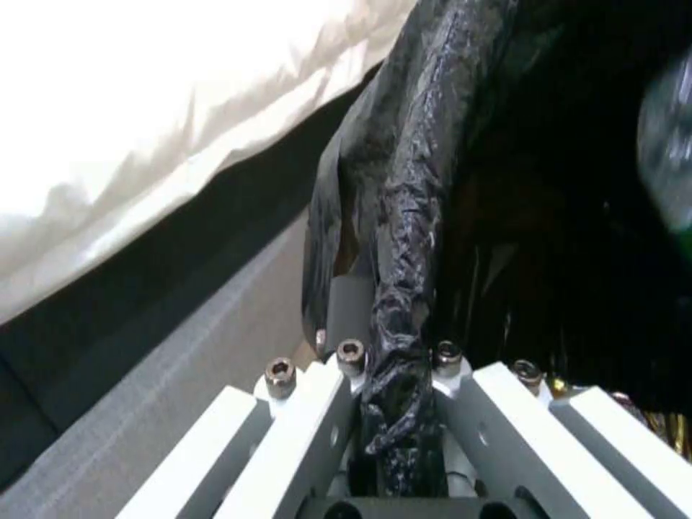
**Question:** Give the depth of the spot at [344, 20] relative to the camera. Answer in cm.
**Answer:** 44.2 centimeters

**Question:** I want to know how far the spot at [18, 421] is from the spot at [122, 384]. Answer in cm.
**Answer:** 8.1 centimeters

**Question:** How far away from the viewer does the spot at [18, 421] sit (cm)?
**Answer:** 29.9 centimeters

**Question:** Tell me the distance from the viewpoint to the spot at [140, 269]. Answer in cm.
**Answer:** 35.5 centimeters

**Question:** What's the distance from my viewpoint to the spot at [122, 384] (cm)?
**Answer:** 36.6 centimeters

